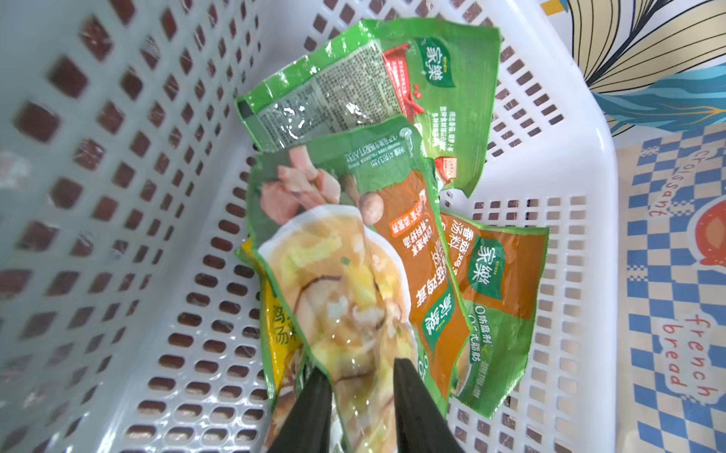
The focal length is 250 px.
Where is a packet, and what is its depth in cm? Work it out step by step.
Location: (417, 68)
Edges: (270, 77), (492, 113)
Span in pixels = sqrt((492 - 270)^2 + (113 - 77)^2) = 225 px
True span ≈ 13.3 cm
Distance = focal length * true span / span in pixels = 250 * 13.3 / 225 = 14.8 cm
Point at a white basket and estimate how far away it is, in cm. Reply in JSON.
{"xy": [132, 365], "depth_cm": 11.5}
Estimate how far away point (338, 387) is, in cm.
7.8
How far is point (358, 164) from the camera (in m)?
0.123
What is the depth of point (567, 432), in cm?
14.3
